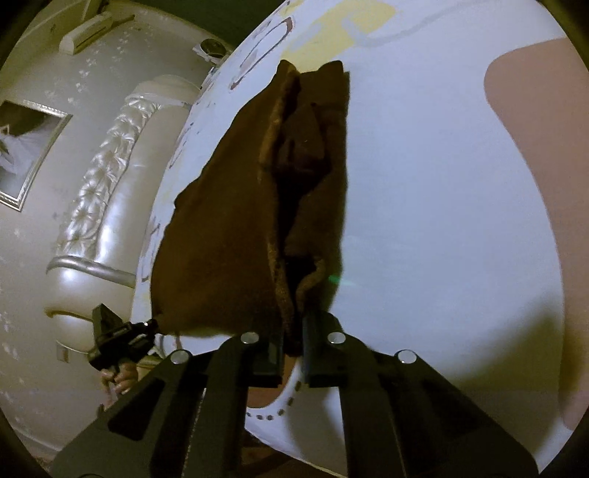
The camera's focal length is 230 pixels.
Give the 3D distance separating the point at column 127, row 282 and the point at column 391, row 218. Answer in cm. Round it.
111
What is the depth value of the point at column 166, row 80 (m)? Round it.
1.24
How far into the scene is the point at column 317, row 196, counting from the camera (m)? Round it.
0.11
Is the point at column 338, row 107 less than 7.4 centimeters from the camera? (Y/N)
N
